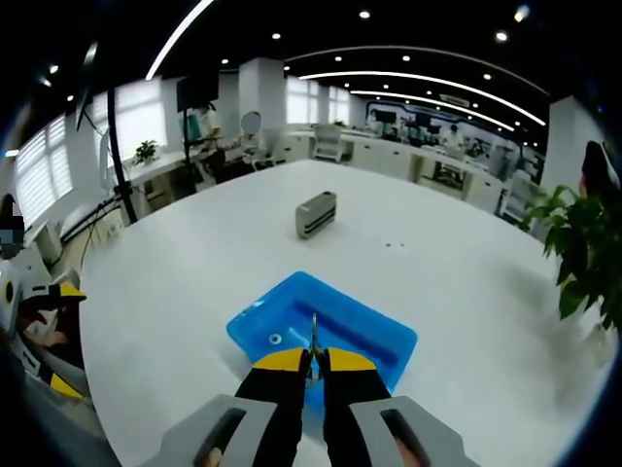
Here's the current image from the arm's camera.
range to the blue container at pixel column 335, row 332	9.6 inches
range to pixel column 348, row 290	12.1 inches
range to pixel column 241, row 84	113.4 inches
